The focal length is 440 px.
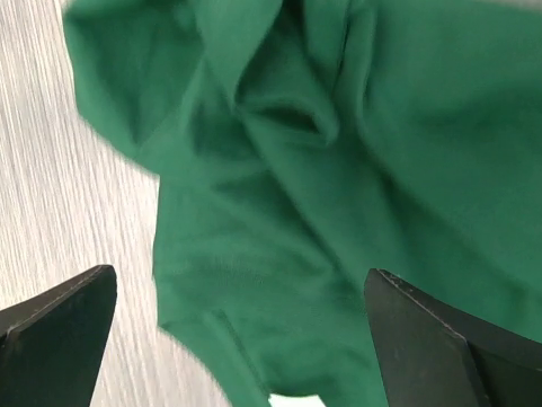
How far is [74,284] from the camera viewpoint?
0.12 metres

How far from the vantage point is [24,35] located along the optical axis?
0.24m

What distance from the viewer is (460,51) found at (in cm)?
20.2

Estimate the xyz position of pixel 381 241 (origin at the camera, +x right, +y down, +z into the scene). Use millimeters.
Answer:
(52, 18, 211)

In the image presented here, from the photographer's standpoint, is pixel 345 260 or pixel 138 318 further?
pixel 138 318

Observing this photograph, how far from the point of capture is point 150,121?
0.20 metres

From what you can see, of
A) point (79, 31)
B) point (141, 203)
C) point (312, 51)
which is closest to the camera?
point (79, 31)

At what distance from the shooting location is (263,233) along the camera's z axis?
0.23 metres

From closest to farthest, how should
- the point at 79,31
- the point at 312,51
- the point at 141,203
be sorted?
the point at 79,31
the point at 312,51
the point at 141,203

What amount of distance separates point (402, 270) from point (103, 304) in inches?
5.43

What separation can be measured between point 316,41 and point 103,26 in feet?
0.31

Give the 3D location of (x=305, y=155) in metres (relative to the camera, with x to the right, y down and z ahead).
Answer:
(0.016, -0.022, 0.202)

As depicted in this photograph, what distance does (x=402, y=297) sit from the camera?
117mm

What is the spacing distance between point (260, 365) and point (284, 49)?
16.7 cm

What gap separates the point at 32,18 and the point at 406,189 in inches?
8.56

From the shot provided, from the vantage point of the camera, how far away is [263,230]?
0.22m

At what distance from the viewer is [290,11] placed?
20.4cm

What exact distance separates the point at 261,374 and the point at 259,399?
1.6 cm

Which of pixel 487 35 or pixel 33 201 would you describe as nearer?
pixel 487 35

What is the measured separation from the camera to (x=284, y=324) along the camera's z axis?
238 mm

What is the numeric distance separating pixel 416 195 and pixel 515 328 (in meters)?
0.08

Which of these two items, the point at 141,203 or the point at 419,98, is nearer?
the point at 419,98

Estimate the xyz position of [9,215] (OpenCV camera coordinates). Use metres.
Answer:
(-0.161, 0.008, 0.262)
